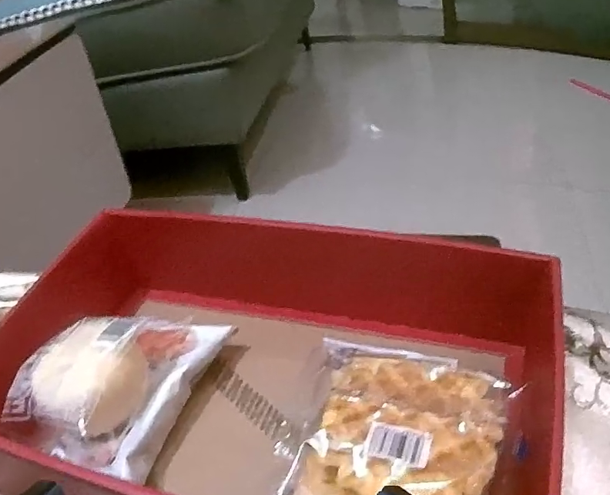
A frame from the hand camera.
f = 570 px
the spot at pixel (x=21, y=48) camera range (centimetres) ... 58.0
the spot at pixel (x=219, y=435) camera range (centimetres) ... 28.9
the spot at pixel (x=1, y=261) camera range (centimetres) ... 54.6
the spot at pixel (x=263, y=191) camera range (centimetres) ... 101.8
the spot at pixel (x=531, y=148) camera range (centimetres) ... 108.8
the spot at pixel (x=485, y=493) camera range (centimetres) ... 20.8
